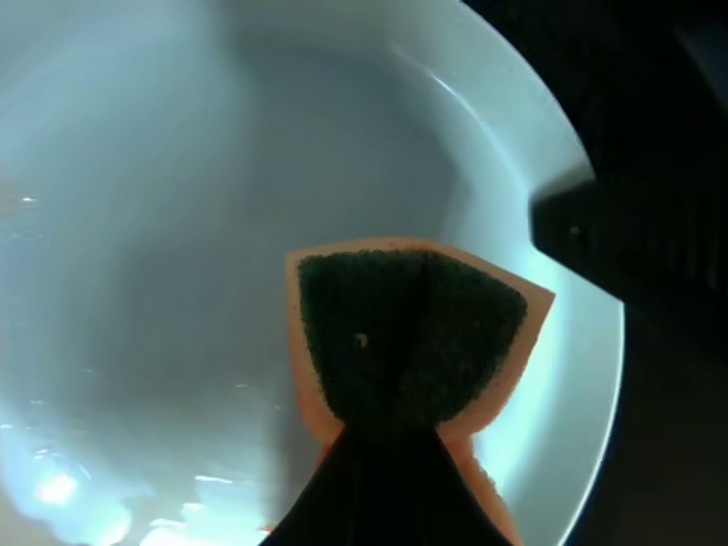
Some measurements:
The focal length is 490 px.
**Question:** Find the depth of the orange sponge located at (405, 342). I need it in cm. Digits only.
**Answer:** 9.4

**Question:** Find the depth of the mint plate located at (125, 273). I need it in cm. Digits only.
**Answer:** 11.9

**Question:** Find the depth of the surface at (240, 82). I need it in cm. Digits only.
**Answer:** 12.7

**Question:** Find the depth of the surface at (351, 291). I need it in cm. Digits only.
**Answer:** 9.7

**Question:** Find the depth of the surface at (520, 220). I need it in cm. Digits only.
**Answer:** 15.0

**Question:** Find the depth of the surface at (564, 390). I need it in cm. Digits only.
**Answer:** 15.1

